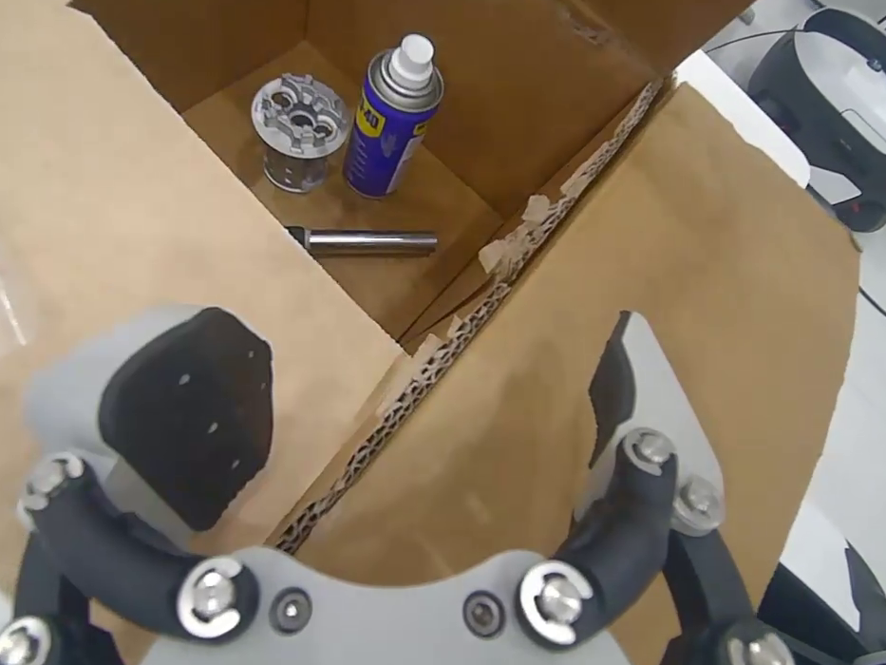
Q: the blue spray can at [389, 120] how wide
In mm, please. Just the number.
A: 41
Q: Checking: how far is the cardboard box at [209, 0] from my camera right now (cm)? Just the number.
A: 27.2
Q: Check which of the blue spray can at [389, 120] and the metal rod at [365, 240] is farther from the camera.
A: metal rod
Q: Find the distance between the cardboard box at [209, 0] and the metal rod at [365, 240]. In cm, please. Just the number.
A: 17.7
